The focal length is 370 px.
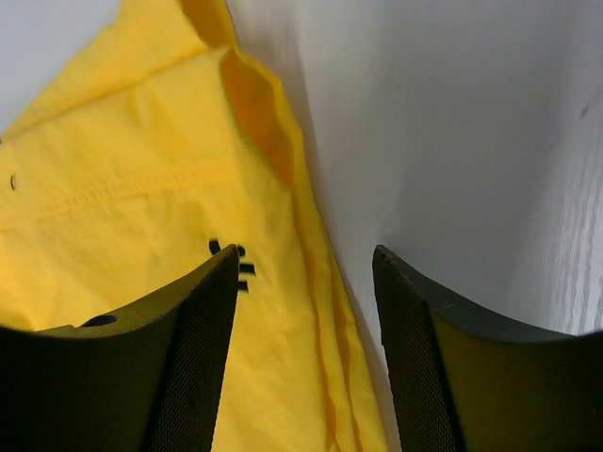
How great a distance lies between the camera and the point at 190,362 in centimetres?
8.8

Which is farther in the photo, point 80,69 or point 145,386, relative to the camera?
point 80,69

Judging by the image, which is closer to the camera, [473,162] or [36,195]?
[473,162]

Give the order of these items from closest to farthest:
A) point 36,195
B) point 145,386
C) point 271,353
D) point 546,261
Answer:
point 145,386 → point 546,261 → point 271,353 → point 36,195

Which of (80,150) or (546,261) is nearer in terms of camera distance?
(546,261)

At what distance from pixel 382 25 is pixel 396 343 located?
0.12m

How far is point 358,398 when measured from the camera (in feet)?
0.58

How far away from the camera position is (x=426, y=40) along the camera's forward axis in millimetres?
141

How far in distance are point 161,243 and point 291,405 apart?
116 millimetres

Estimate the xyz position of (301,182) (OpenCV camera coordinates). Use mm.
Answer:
(1, -13, 163)

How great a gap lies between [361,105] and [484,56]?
2.00 inches

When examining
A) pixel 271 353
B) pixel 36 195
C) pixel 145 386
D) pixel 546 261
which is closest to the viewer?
pixel 145 386

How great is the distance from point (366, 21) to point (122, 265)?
7.78 inches

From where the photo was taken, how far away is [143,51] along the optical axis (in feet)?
0.60

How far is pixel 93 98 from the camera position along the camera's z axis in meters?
0.21

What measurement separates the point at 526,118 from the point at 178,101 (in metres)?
0.14

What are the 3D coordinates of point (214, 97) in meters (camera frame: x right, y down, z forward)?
(-0.036, -0.048, 0.154)

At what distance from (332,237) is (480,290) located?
2.78 inches

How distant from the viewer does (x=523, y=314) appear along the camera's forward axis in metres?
0.14

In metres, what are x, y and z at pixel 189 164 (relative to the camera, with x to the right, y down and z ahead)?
(-0.054, -0.023, 0.178)

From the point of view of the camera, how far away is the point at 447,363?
2.73 inches

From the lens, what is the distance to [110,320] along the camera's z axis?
0.07 meters

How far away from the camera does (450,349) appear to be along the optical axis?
0.223 ft
